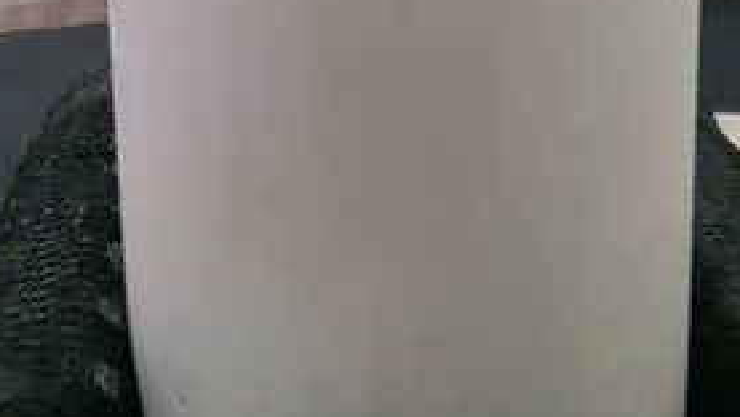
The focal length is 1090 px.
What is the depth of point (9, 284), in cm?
6.4
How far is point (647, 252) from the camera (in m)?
0.057
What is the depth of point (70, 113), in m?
0.081
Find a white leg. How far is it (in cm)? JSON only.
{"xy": [394, 70], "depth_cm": 5.4}
